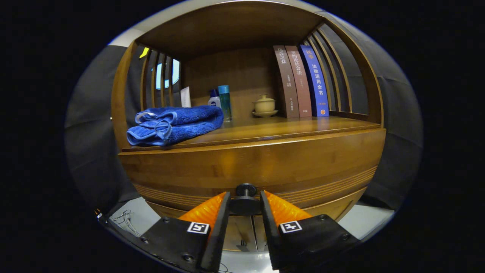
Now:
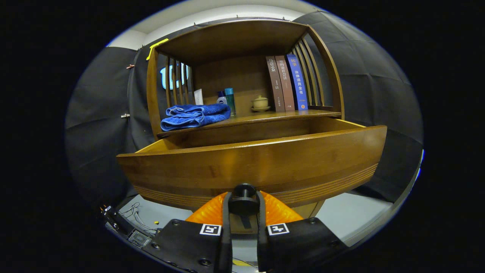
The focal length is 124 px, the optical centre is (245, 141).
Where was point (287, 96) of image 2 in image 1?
[302, 98]
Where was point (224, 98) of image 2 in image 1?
[217, 99]
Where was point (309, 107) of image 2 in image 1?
[330, 114]
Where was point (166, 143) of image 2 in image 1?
hidden
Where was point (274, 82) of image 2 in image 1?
[285, 78]
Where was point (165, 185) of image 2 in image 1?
moved
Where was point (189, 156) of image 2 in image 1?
moved
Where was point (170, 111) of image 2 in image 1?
[140, 117]
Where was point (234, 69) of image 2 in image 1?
[231, 63]
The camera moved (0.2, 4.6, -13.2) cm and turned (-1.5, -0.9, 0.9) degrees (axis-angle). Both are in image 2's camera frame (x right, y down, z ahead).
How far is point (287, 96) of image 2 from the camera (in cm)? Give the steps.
Match in image 1: (302, 98)
Lens distortion: too large to triangulate
Estimated depth ≈ 42.7 cm
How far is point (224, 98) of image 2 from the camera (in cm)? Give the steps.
Match in image 1: (217, 99)
Lens distortion: too large to triangulate
Estimated depth ≈ 53.9 cm
